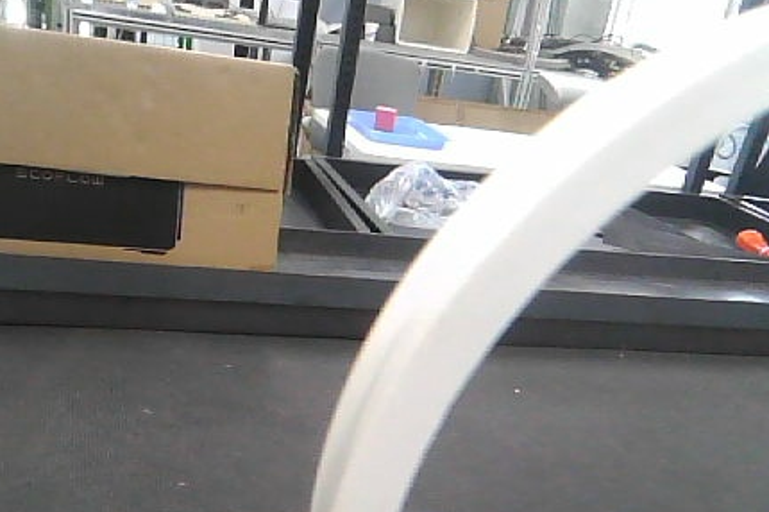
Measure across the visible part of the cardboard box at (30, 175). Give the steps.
Real span ~ 21.6 cm
Endpoints: (25, 253), (42, 33)
Span in pixels = sqrt((42 - 25)**2 + (253 - 33)**2) = 221 px
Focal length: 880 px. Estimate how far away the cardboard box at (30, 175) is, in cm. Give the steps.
Distance = focal length * real span / span in pixels = 880 * 21.6 / 221 = 86.0 cm
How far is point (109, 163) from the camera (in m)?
0.89
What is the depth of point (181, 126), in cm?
89.9
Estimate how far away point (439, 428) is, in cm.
84.9
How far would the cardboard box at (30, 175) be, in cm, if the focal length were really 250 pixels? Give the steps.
Distance = focal length * real span / span in pixels = 250 * 21.6 / 221 = 24.4 cm
